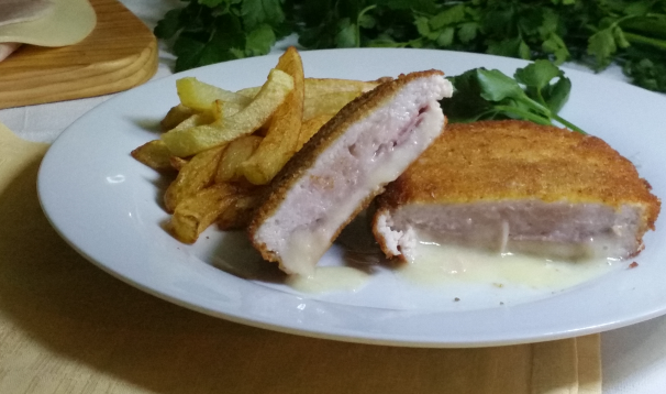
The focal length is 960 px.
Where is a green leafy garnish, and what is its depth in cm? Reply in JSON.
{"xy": [510, 95], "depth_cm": 42.5}
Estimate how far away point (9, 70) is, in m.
0.48
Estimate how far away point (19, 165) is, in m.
0.40
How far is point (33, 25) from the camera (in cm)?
52.0
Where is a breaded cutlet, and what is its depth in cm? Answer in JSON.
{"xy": [347, 167], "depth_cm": 35.0}
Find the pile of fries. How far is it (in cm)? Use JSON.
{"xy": [237, 142], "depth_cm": 37.2}
